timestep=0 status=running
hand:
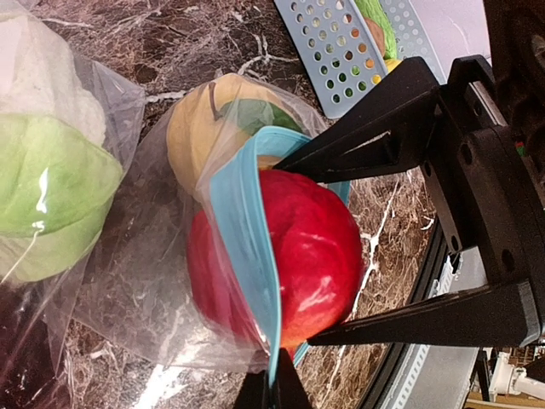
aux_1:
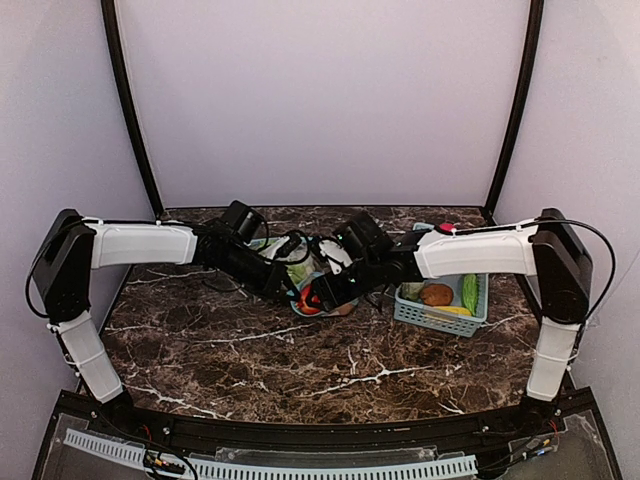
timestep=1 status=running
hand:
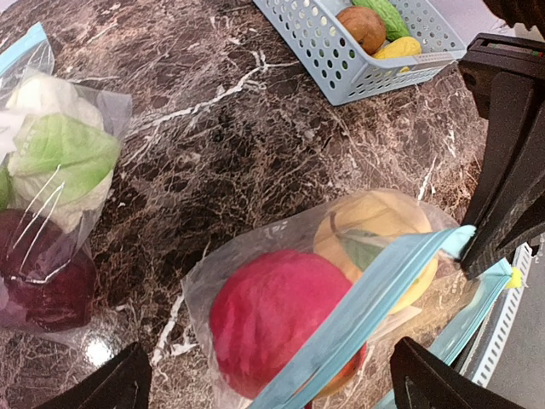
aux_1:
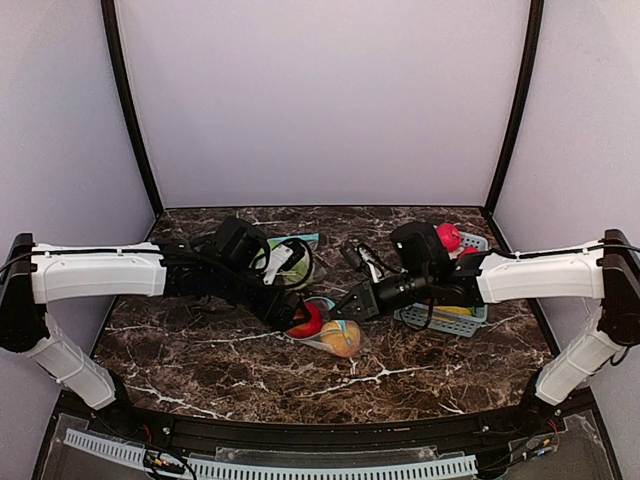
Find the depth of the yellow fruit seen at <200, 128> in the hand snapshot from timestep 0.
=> 12.0 cm
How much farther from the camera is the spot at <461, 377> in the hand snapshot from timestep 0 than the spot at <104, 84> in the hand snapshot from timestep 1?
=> 24.3 cm
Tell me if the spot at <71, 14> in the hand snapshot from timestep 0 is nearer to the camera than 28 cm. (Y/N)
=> Y
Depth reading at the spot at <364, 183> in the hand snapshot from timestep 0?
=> 30.2 cm
